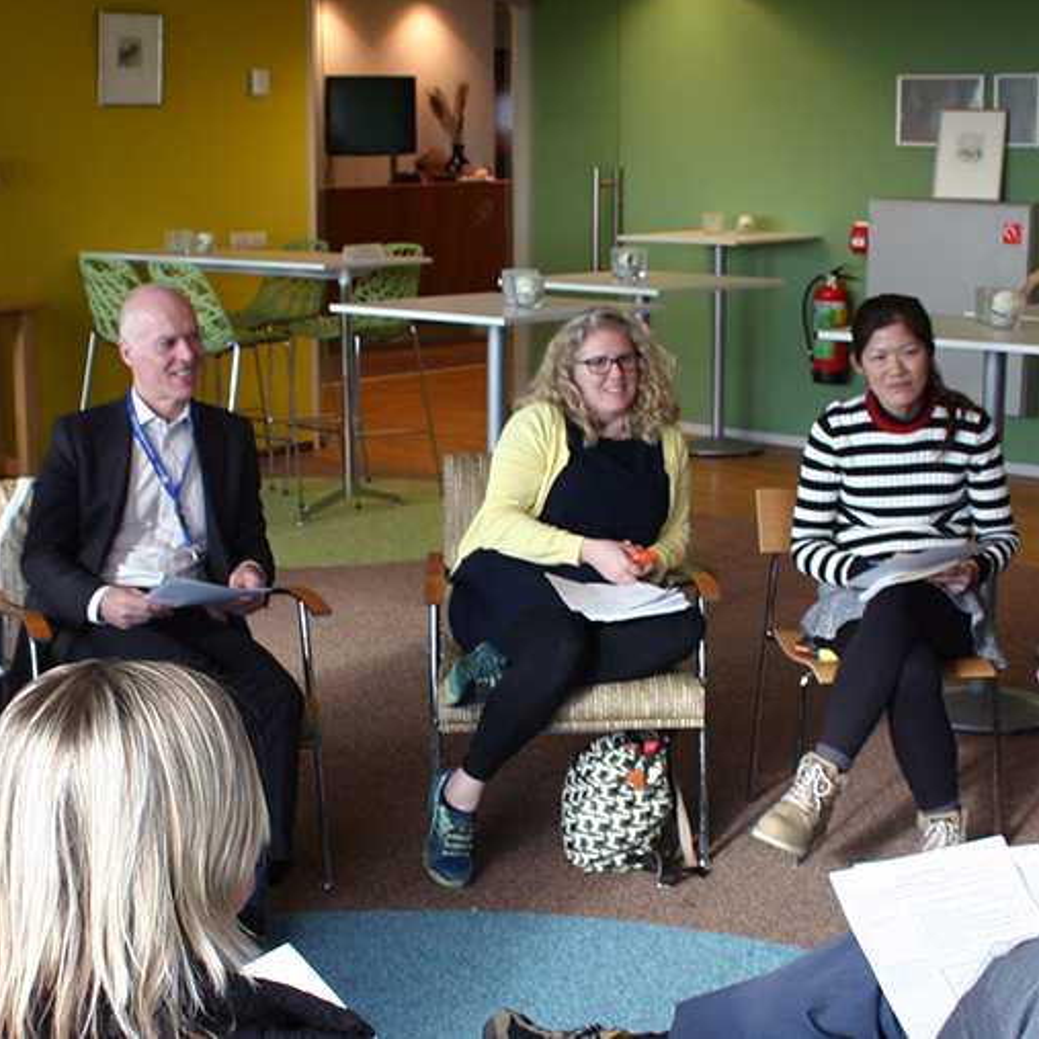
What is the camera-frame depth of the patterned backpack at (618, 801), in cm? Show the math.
Edge pixels: (618, 732), (618, 872)
Physical size parallel to the image plane ≈ 28.9 cm
Size in pixels = 872 - 732 = 140 px
Focal length ≈ 1770 px
Distance = focal length · physical size / size in pixels = 1770 · 28.9 / 140 = 365.4 cm
